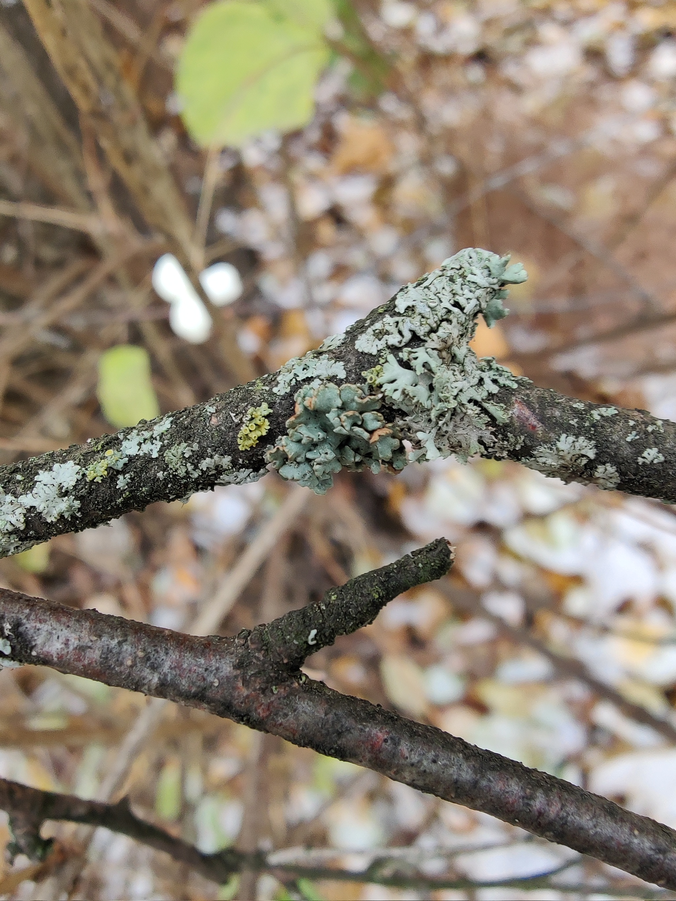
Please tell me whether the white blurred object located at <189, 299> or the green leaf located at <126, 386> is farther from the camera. I think the white blurred object.
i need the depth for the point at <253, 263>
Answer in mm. Looks like 436 millimeters.
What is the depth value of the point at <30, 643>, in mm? Its depth is about 144 millimeters.
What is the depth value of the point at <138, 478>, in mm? Maybe 146 millimeters.
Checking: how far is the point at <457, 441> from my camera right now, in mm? That's 147 millimeters.
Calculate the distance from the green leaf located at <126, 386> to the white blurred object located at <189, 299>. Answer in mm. roughly 57 millimeters
